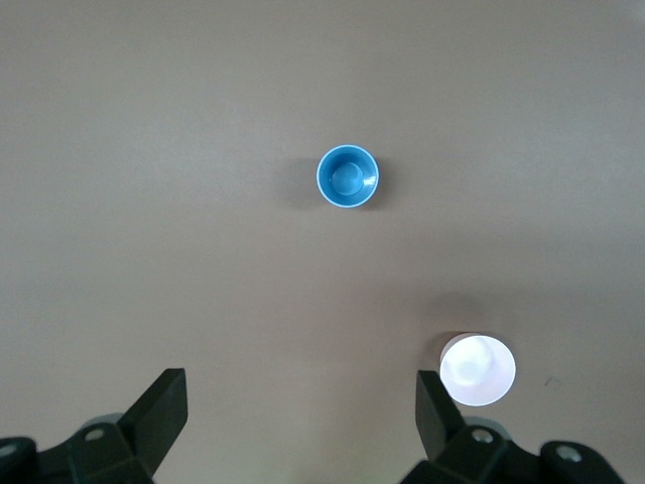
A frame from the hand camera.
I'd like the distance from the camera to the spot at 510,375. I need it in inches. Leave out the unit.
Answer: 24.9
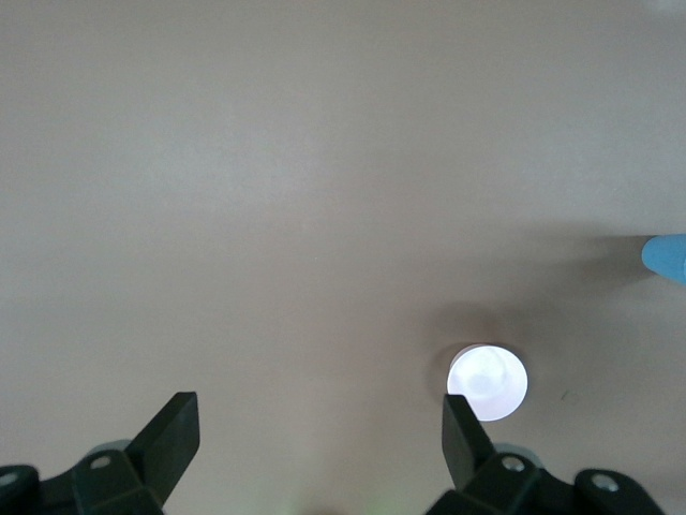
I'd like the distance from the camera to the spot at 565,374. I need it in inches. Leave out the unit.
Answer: 26.0
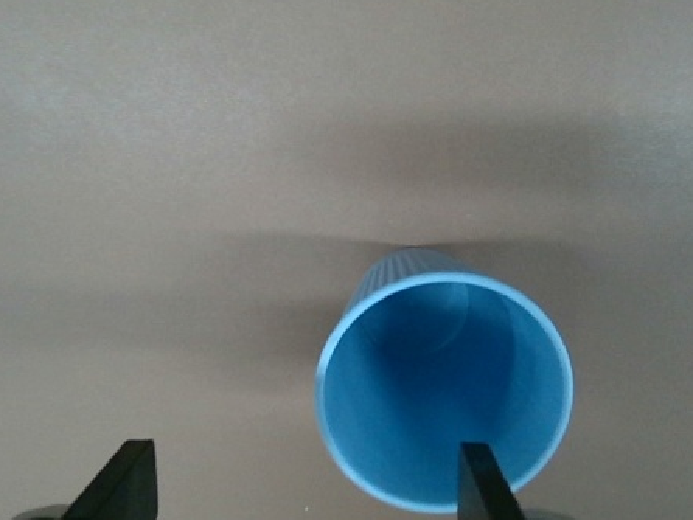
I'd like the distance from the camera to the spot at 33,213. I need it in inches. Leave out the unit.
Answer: 11.3
